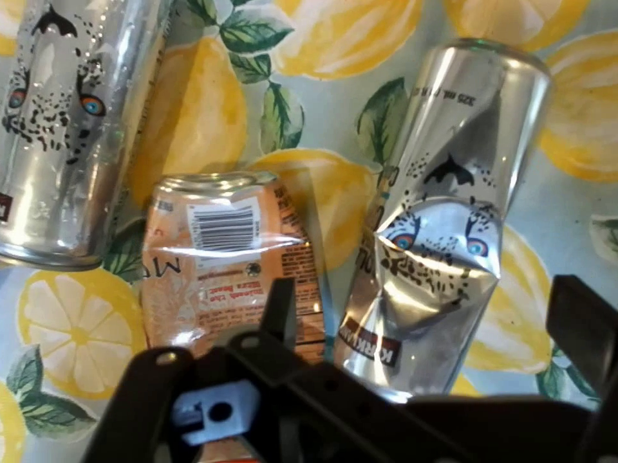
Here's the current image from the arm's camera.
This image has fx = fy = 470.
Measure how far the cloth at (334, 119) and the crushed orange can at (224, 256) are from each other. Roughly 8.9 cm.
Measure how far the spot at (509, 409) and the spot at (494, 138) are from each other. Roughly 11.8 cm.
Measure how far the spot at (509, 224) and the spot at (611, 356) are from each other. Roughly 11.7 cm.
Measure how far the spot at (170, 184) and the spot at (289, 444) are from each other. Roughly 15.1 cm.
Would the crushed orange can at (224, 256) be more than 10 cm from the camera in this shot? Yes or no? yes
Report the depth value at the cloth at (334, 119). Roughly 24.1 cm.
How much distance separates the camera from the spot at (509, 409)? Looks like 9.1 cm.
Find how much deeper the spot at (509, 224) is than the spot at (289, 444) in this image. Roughly 13.2 cm farther from the camera.
